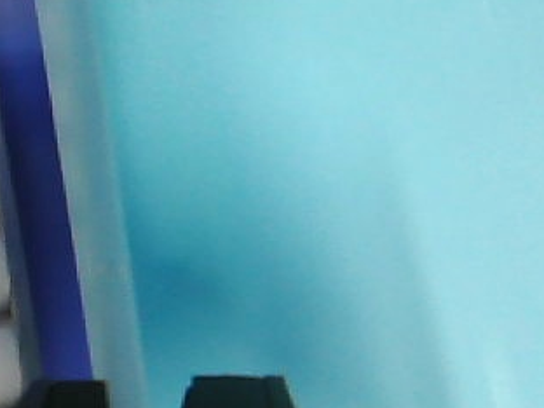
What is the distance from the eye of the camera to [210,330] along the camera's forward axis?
0.22 meters

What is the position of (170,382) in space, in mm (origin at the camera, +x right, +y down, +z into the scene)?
(-26, 45, 218)

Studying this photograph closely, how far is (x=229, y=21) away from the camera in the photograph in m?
0.22

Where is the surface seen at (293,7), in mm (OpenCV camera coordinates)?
(5, -50, 222)

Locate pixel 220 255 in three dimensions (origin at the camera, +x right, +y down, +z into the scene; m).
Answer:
(-0.013, 0.013, 0.217)

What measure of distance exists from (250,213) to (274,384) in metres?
0.11

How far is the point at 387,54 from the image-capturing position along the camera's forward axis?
22.4cm

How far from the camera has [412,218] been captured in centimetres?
22.0

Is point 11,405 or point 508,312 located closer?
point 508,312

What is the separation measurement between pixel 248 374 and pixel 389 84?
8.0 cm

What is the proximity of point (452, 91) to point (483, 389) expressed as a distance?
73 mm

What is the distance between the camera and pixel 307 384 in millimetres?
214

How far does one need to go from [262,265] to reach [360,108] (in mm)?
46

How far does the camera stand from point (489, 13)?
0.23 metres

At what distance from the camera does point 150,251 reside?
0.732 feet

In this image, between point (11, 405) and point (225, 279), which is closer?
point (225, 279)

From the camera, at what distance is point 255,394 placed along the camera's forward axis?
104mm

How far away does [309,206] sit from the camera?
0.712 feet

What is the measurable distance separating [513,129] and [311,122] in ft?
0.17

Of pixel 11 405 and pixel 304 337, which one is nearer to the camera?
pixel 304 337

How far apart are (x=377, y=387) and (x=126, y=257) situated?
0.07 m
